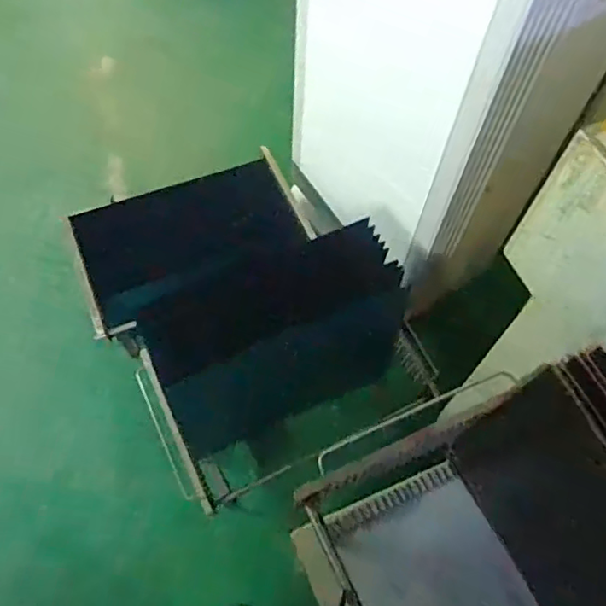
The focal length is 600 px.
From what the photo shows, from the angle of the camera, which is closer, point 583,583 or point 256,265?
point 583,583

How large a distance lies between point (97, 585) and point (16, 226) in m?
1.124

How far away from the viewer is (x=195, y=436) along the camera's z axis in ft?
5.248

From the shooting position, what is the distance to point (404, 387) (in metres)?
1.463

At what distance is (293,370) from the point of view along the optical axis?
5.099ft

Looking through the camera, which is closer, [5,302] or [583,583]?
[583,583]

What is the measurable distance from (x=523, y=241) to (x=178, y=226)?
104.9cm

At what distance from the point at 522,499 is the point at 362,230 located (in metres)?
0.712

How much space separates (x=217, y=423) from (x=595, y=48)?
4.032ft

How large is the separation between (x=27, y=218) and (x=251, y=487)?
1.138 metres

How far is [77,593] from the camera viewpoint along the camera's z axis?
1.450 metres

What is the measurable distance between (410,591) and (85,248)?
1.218 meters

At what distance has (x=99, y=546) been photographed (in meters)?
1.510

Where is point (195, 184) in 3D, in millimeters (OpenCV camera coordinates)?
(-299, -328, 1651)

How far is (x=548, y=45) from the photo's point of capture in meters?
0.963

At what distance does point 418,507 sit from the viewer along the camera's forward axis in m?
1.004

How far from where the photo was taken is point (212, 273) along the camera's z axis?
1669 millimetres

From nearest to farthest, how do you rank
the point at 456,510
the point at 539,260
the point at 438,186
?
the point at 539,260
the point at 456,510
the point at 438,186

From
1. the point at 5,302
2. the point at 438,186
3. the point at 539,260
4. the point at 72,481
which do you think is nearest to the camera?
the point at 539,260

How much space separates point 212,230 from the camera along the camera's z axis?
5.460 feet

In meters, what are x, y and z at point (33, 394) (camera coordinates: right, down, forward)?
(-0.779, 0.265, 1.724)

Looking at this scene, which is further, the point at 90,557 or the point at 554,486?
the point at 90,557

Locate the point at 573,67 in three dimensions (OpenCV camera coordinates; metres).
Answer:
(0.557, -0.485, 1.229)
